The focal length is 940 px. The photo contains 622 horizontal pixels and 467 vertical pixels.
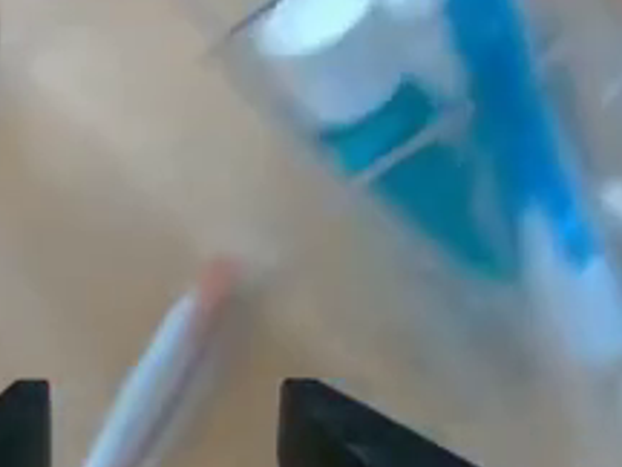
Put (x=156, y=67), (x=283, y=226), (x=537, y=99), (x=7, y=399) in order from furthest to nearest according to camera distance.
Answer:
(x=156, y=67)
(x=283, y=226)
(x=537, y=99)
(x=7, y=399)

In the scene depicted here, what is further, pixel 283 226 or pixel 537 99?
pixel 283 226

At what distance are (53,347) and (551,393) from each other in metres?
0.151

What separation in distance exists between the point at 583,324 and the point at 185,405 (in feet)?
0.439

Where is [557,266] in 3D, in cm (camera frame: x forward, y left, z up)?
(15.0, -3.4, -0.5)

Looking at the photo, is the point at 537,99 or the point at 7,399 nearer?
the point at 7,399

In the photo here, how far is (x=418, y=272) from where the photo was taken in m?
0.259

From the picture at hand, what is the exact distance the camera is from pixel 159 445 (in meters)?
0.250

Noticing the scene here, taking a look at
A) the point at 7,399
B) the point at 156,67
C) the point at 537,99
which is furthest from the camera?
the point at 156,67

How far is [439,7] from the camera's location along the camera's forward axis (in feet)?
0.544

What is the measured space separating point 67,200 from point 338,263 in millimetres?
123

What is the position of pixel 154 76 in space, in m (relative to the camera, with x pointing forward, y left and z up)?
(0.376, 0.064, 0.064)

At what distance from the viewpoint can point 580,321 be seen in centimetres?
14.8

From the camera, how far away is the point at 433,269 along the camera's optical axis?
25.8cm

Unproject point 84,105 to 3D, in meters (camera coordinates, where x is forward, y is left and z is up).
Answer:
(0.383, 0.094, 0.054)

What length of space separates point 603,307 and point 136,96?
257 mm

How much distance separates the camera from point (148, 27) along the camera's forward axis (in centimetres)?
40.6

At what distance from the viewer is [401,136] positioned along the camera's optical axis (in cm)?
17.9

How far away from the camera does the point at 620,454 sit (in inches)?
8.23

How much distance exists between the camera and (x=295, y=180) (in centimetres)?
30.2

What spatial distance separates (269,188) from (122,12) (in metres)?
0.165

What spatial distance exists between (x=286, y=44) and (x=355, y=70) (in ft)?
0.044
